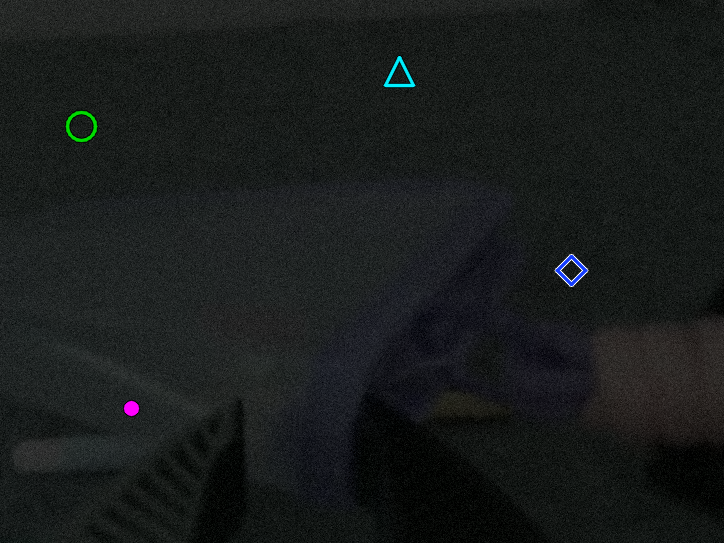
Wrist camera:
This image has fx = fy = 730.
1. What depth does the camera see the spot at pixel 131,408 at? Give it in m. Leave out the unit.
0.154
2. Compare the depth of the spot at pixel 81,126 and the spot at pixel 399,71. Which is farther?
spot at pixel 399,71
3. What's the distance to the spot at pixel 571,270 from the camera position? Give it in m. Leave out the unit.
0.376
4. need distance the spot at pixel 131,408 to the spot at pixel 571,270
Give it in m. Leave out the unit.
0.272
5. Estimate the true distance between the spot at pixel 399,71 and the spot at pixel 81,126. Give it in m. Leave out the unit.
0.217
